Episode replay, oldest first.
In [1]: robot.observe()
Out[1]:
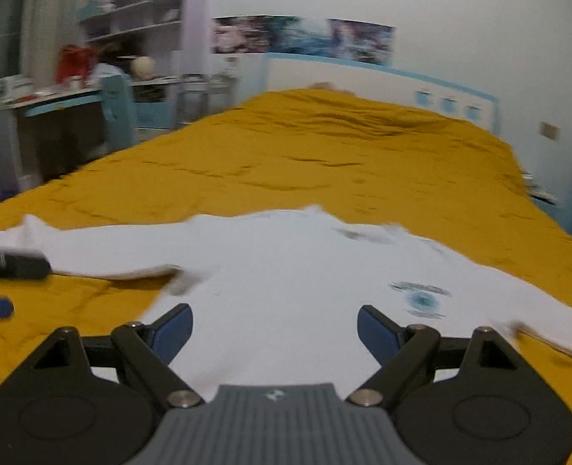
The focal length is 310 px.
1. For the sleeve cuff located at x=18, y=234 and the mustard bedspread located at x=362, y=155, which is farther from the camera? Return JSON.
{"result": "mustard bedspread"}
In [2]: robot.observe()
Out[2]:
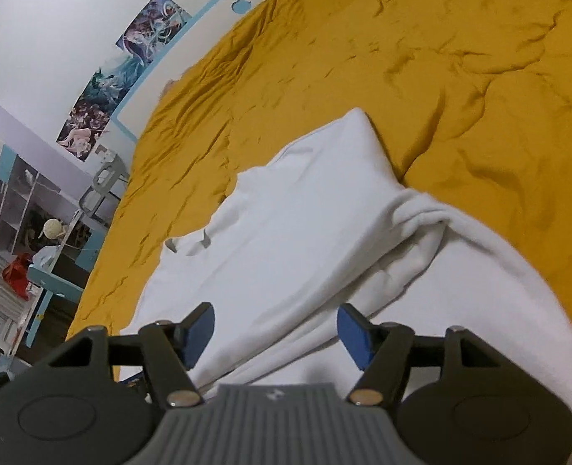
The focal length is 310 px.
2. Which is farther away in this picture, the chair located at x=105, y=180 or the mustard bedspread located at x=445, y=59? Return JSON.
{"result": "chair"}
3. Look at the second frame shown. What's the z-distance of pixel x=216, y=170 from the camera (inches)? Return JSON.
{"result_in": 24.4}
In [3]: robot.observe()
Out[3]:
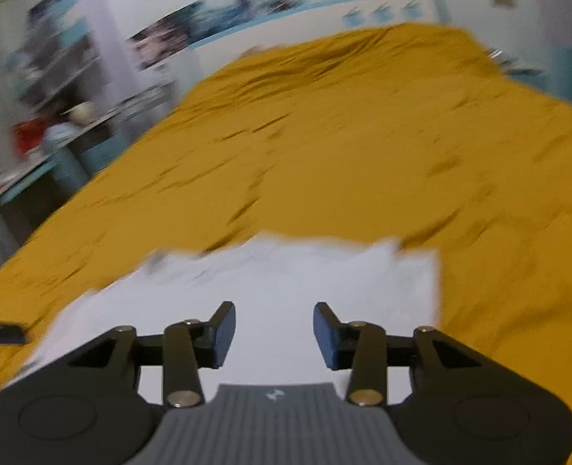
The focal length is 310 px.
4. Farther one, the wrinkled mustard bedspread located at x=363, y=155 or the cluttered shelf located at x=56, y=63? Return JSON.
{"result": "cluttered shelf"}
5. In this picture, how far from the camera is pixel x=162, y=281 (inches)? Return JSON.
{"result_in": 15.1}
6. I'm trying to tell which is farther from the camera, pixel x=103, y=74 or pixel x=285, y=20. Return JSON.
{"result": "pixel x=103, y=74"}
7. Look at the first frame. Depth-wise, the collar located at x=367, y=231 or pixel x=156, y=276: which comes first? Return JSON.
{"result": "pixel x=156, y=276"}
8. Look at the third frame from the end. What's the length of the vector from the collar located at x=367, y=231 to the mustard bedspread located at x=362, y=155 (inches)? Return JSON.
{"result_in": 28.6}
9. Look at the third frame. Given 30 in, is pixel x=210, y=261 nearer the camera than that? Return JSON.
{"result": true}
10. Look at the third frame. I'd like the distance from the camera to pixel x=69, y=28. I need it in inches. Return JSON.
{"result_in": 56.4}
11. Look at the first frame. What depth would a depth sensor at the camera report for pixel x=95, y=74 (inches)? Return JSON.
{"result_in": 78.0}
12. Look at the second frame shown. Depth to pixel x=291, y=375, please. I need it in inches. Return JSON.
{"result_in": 7.2}
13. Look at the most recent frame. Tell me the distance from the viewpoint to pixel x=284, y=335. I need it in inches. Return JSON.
{"result_in": 9.8}
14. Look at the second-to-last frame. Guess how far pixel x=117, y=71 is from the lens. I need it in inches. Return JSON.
{"result_in": 61.2}
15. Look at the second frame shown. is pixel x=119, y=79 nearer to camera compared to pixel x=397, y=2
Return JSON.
{"result": false}
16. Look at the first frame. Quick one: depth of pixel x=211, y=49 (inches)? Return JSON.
{"result_in": 82.5}
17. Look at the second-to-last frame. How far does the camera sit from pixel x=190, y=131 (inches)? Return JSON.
{"result_in": 50.0}
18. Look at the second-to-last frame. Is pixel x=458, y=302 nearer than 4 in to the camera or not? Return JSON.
{"result": false}
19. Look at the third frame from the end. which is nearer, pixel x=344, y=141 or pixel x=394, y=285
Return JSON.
{"result": "pixel x=394, y=285"}
